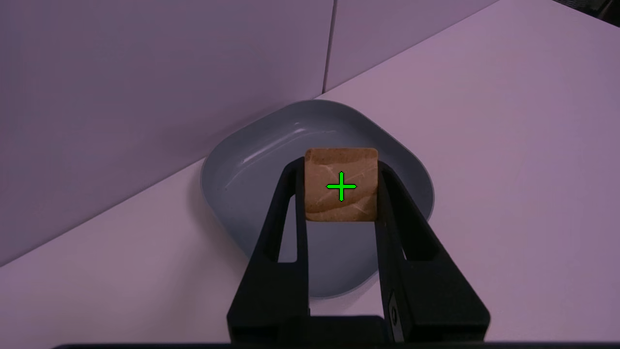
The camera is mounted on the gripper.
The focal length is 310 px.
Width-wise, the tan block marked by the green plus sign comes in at 2.6 centimeters.
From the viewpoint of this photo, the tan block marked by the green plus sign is 11.0 centimeters away.
